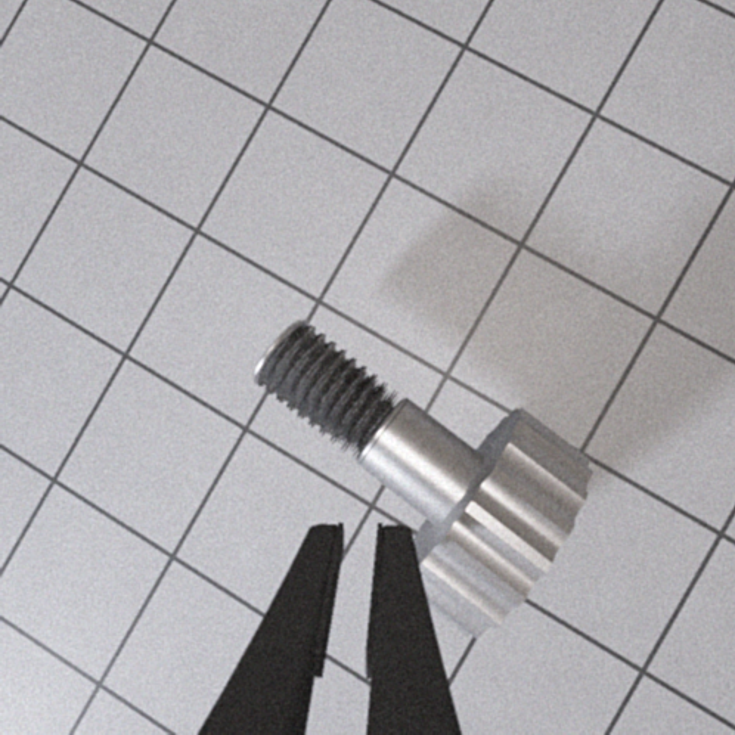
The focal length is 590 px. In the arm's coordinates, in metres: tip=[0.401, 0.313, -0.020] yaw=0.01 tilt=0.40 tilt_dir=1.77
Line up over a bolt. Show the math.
Bolt: pixel (443, 477)
Where the gripper would land: (388, 482)
Gap right in the picture ≈ 0.016 m
Gap up in the picture ≈ 0.009 m
Picture right, in the arm's axes = (cos(yaw), sin(yaw)) = (cos(0.01), sin(0.01)) = (1.000, 0.010)
Picture up, in the arm's axes = (-sin(yaw), cos(yaw)) = (-0.010, 1.000)
Move = gap right × picture right + gap up × picture up = 0.016 × (1.000, 0.010) + 0.009 × (-0.010, 1.000) = (0.016, 0.009) m
Goal = tip + move = (0.401, 0.313) + (0.016, 0.009) = (0.417, 0.322) m
Distance to move = √(0.016² + 0.009²) = 0.018 m
Lined up to begin with (within 0.02 m)? 0.018 < 0.02, so yes
